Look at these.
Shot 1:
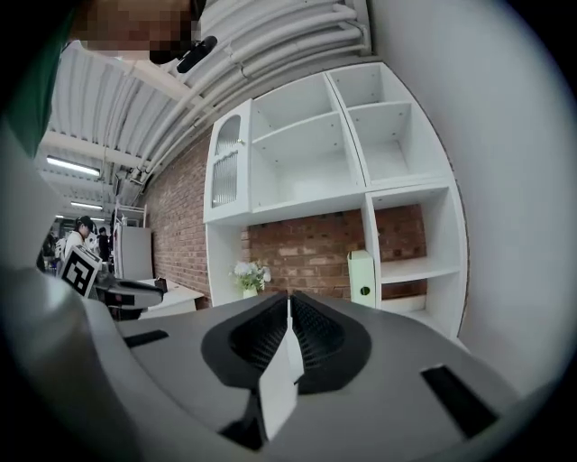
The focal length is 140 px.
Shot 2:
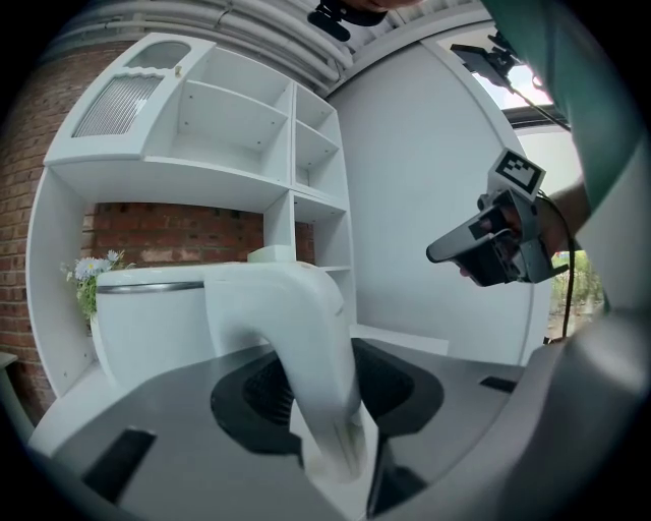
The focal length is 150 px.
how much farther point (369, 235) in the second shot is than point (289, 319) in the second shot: 0.866 metres
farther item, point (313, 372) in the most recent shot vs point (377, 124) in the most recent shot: point (377, 124) in the most recent shot
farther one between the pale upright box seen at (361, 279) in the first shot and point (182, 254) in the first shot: point (182, 254) in the first shot
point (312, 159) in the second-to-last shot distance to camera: 0.684 metres
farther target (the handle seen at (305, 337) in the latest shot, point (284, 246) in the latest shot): point (284, 246) in the latest shot
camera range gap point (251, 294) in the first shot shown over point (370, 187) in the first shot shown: 0.260 metres
